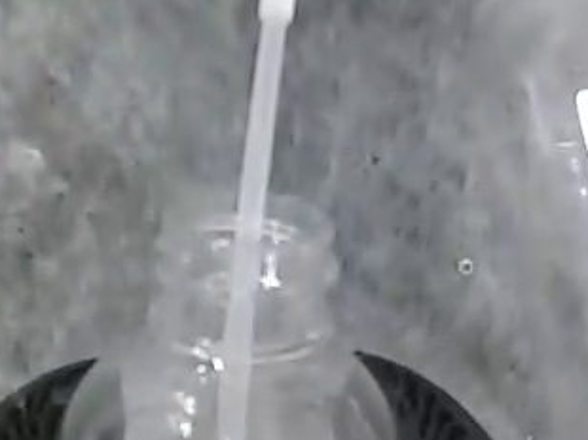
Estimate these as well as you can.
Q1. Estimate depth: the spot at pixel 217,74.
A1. 132 mm

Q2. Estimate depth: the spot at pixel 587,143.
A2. 137 mm

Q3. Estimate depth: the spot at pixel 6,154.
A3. 132 mm

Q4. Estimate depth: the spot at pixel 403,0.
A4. 134 mm

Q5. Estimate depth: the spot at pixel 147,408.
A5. 119 mm

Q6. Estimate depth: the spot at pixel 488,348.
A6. 139 mm

